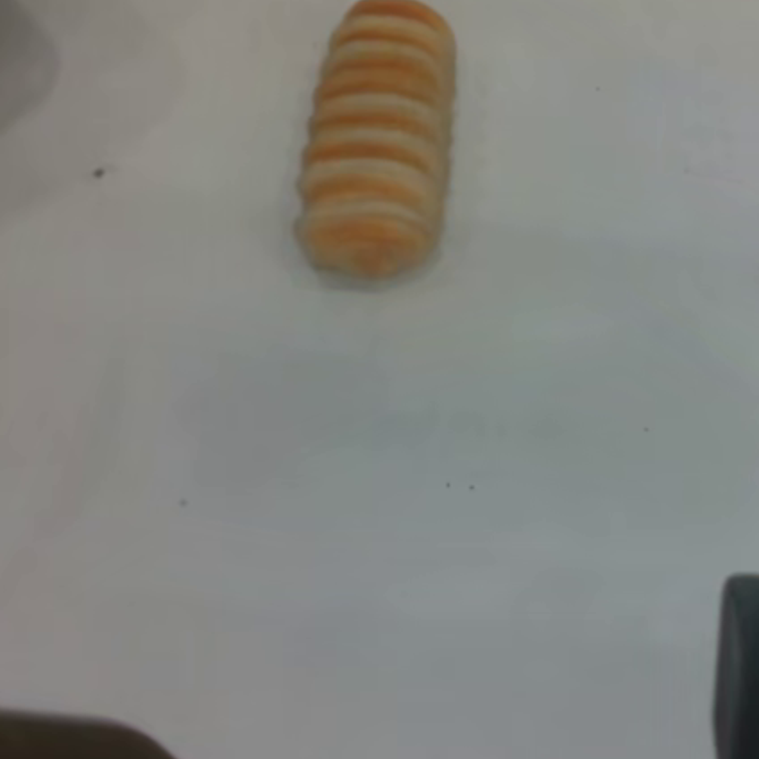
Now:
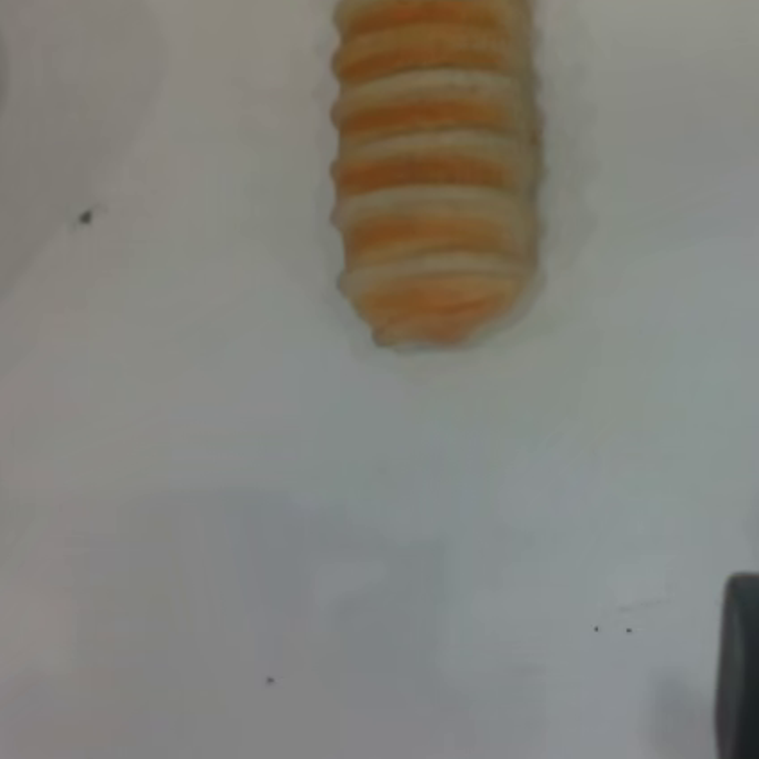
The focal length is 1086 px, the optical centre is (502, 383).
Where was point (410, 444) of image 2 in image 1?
[326, 350]
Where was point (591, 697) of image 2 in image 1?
[439, 533]
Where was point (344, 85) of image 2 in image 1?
[321, 104]
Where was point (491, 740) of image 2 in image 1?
[357, 558]
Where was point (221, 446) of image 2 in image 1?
[175, 336]
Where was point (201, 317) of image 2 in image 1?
[177, 248]
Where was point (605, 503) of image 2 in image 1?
[467, 404]
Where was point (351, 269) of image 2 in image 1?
[308, 212]
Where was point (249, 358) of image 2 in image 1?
[210, 280]
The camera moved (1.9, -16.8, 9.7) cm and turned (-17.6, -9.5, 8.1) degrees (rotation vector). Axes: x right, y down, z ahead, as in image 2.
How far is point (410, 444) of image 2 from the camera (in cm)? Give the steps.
In image 1: (326, 350)
Lens distortion: small
Corrected for the turn = (326, 350) rotated by (17.6, 9.5, -8.1) degrees = (476, 19)
Disparity in y = 19 - 444 = -425 px
Pixels from centre = 19 - 383 = -364 px
Depth = (focal length * move down - pixels from centre * move ahead) / disparity = (1086 * (-16.8) - (-364) * 9.7) / (-425) = (-18244.8 - (-3530.8)) / (-425) = -14714 / (-425) = 34.6 cm
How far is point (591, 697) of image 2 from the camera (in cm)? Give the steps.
In image 1: (439, 533)
Lens distortion: small
Corrected for the turn = (439, 533) rotated by (17.6, 9.5, -8.1) degrees = (619, 191)
Disparity in y = 191 - 697 = -506 px
Pixels from centre = 191 - 383 = -192 px
Depth = (focal length * move down - pixels from centre * move ahead) / disparity = (1086 * (-16.8) - (-192) * 9.7) / (-506) = (-18244.8 - (-1862.4)) / (-506) = -16382.4 / (-506) = 32.4 cm
